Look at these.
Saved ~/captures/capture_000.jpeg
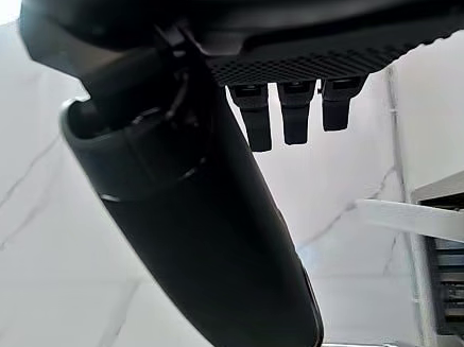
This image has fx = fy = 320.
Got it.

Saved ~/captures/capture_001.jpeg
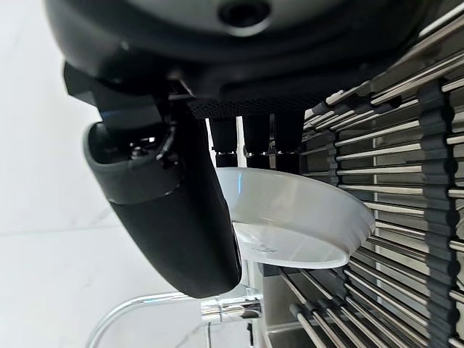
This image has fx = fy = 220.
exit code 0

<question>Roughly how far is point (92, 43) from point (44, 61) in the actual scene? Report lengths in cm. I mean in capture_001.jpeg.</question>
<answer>58.4 cm</answer>
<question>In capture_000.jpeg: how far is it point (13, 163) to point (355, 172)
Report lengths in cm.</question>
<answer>94.6 cm</answer>
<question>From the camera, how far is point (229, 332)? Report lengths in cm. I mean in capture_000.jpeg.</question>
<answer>8.6 cm</answer>
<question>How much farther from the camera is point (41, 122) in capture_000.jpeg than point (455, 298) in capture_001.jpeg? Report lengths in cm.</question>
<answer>82.3 cm</answer>
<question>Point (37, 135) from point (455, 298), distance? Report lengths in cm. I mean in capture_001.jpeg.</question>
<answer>65.2 cm</answer>
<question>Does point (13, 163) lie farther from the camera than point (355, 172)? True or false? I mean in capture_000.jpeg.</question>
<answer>True</answer>
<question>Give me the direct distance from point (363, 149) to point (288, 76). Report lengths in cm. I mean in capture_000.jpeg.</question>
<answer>68.7 cm</answer>
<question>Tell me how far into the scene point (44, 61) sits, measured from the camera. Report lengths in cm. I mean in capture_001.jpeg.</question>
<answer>44.6 cm</answer>
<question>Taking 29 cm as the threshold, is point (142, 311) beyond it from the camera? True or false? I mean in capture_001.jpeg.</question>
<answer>True</answer>
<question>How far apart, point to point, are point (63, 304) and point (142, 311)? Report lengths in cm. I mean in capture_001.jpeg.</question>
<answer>16.3 cm</answer>
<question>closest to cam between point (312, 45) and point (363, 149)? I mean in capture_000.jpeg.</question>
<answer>Point (312, 45)</answer>
